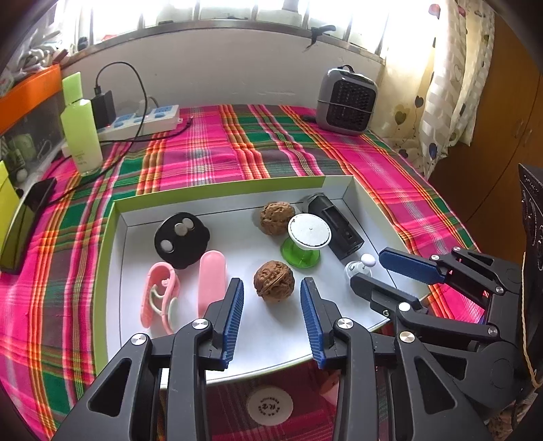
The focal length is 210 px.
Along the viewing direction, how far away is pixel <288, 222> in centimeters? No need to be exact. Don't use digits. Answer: Seventeen centimetres.
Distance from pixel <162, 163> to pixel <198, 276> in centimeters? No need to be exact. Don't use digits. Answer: Seventeen centimetres.
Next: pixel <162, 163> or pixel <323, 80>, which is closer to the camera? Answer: Pixel <162, 163>.
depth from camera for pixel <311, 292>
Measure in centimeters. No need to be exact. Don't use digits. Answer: Ten centimetres.
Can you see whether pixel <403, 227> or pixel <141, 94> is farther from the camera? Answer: Pixel <141, 94>.
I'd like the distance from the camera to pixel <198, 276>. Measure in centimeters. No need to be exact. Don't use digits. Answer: Fifteen centimetres.
